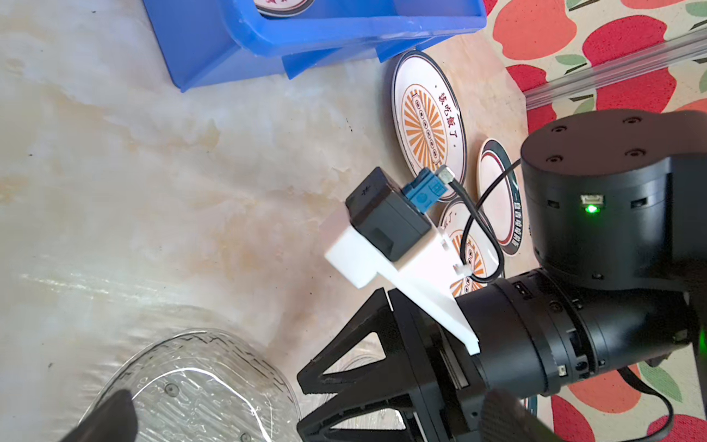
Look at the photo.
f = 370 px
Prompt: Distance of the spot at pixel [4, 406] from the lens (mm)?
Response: The spot at pixel [4, 406] sits about 148 mm away.

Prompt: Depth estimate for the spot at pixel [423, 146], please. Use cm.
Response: It's roughly 46.7 cm from the lens.

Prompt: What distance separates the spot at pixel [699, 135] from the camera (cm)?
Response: I'd say 15.8 cm.

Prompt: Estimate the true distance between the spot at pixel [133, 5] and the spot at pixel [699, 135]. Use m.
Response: They're about 0.291 m apart.

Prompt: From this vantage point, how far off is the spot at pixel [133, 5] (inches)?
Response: It's about 8.1 in away.

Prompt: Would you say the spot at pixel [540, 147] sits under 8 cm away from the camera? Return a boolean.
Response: False

